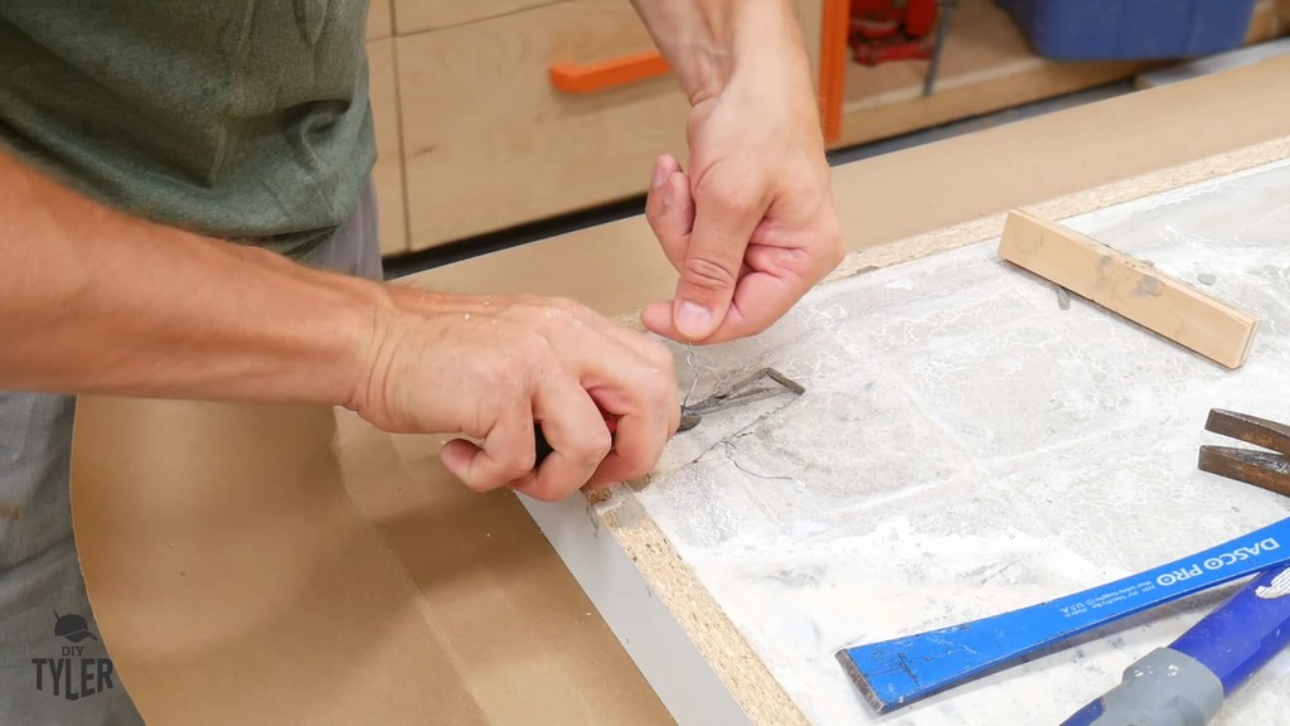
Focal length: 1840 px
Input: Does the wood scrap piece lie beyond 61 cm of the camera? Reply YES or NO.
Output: YES
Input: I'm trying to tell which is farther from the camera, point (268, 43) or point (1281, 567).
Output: Point (268, 43)
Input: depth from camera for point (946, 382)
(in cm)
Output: 75.2 cm
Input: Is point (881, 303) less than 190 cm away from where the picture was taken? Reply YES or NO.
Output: YES
